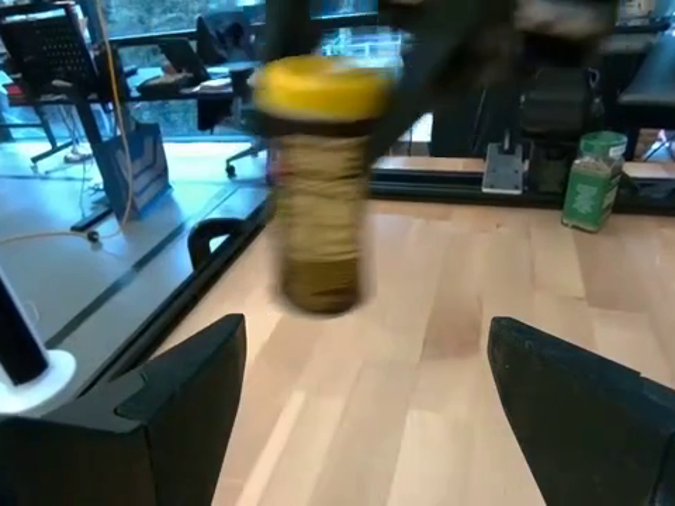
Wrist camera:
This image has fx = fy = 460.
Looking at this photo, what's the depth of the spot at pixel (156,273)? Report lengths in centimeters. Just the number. 222.4
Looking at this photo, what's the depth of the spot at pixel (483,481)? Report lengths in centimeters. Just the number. 29.8
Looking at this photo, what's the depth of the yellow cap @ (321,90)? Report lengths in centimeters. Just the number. 16.4
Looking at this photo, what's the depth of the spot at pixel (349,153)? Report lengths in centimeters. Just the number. 17.7
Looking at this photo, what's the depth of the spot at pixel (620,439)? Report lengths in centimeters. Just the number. 6.6
